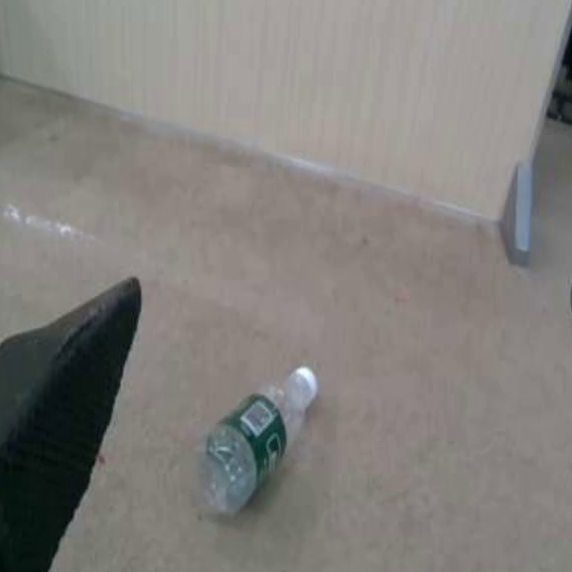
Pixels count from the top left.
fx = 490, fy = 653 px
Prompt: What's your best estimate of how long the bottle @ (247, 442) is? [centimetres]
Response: 16.9

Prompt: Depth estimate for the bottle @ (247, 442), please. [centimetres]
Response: 42.9

